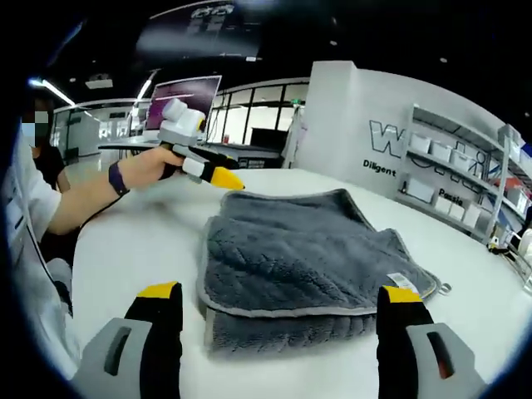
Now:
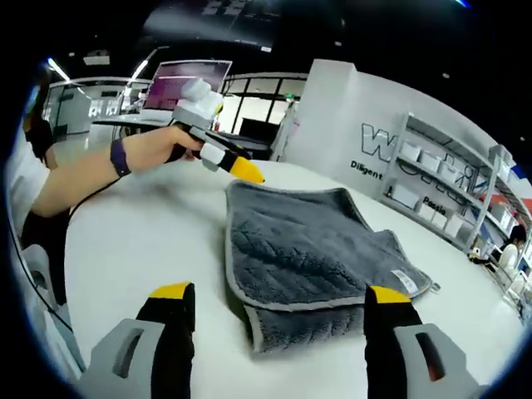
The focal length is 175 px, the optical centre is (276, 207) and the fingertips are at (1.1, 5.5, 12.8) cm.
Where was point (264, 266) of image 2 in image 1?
[234, 272]
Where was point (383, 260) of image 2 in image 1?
[379, 263]
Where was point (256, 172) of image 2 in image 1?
[236, 180]
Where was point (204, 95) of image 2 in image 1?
[182, 114]
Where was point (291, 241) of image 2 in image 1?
[263, 247]
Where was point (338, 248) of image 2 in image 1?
[324, 252]
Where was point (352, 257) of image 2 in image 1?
[340, 261]
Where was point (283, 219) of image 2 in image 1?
[270, 226]
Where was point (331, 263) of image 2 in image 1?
[301, 270]
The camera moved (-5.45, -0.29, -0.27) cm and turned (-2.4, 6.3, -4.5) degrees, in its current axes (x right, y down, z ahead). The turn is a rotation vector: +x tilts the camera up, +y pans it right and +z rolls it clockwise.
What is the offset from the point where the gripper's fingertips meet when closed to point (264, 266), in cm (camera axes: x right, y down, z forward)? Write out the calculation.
In image 1: (234, 272)
Lens distortion: small
Without the rotation = (234, 272) rotated by (2.4, -6.3, 4.5) degrees = (209, 262)
Shift in x = 209 - 264 = -55 px
Pixels from centre = 209 - 276 = -67 px
Depth = (focal length × move right - pixels from centre × move ahead) / shift = (175 × (-5.45) - (-67) × (-0.27)) / (-55) = (-953.75 - 18.09) / (-55) = -971.84 / (-55) = 17.7 cm
Right of the camera ≈ -1.3 cm
Down from the camera ≈ 6.2 cm
From the fingertips = (right, down, depth) - fingertips = (-1.3, 6.2, 17.7) - (1.1, 5.5, 12.8) = (-2.4, 0.7, 4.9) cm
Would the fingertips close on that exact spot? no
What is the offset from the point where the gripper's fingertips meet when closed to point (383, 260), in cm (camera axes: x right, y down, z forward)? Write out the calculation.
In image 1: (379, 263)
Lens distortion: too large to triangulate
Depth ≈ 24.3 cm
Right of the camera ≈ 17.9 cm
Down from the camera ≈ 8.9 cm
From the fingertips = (right, down, depth) - fingertips = (17.9, 8.9, 24.3) - (1.1, 5.5, 12.8) = (16.8, 3.4, 11.5) cm
Would the fingertips close on that exact spot? no
